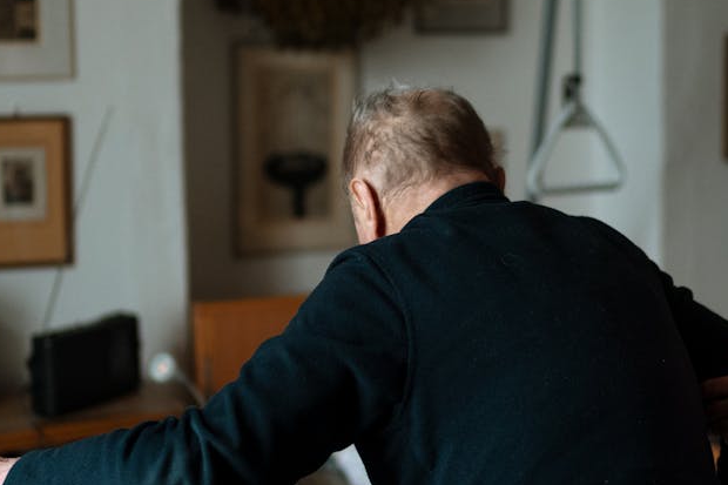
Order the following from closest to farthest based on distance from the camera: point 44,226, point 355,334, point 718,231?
point 355,334 < point 44,226 < point 718,231

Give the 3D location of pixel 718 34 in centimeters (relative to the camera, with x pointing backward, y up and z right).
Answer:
(-473, 70, 120)

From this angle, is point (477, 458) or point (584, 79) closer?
point (477, 458)

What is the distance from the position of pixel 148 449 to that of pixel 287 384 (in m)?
0.14

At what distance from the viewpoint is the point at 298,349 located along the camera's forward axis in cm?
130

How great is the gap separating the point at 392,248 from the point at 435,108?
0.76ft

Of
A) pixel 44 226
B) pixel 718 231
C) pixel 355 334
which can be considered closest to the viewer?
pixel 355 334

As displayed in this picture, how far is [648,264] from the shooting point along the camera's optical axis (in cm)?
150

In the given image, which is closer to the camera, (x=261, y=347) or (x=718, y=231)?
(x=261, y=347)

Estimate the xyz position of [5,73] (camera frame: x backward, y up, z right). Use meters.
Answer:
(-4.01, 0.48, -1.01)

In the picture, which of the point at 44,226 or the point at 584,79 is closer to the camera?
the point at 44,226

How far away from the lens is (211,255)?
4.54 metres

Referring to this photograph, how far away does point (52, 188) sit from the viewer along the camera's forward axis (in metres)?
4.09

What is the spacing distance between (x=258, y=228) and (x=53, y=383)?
1.06 metres

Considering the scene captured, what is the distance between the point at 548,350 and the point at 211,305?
9.38 feet

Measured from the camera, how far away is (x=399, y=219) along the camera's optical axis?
1.52 metres

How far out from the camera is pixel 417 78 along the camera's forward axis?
15.5 ft

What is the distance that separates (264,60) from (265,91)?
0.32 feet

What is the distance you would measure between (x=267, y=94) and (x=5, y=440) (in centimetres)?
144

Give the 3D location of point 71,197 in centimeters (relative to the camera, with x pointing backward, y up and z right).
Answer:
(-412, 13, -85)

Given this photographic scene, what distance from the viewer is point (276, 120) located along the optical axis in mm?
4533

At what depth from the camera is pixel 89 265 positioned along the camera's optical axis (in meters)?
4.17

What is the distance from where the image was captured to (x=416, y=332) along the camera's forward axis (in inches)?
51.8
